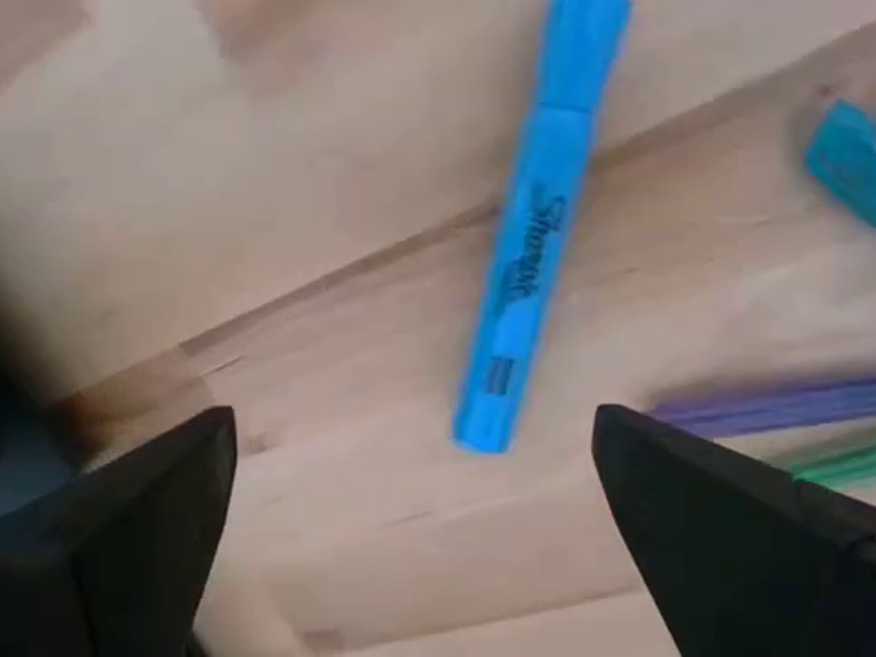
Input: How much do the fingers need to go left or right to get in line with the blue felt marker? Answer in a sentence.
Output: To be in line with the blue felt marker, the fingertips should slide 29 mm right.
Input: How far forward is the blue felt marker, measured from the fingertips along where the gripper points? Answer in a sentence.
Output: Only counting the approach direction, the blue felt marker is forward of the fingertip plane by 47 mm.
Input: Quick one: in the hand's frame, is the blue felt marker up or down from the tool line, and how far? Answer in a sentence.
Output: In the eye-in-hand camera, the up/down gap between the gripper's aim and the blue felt marker is 23 mm up.
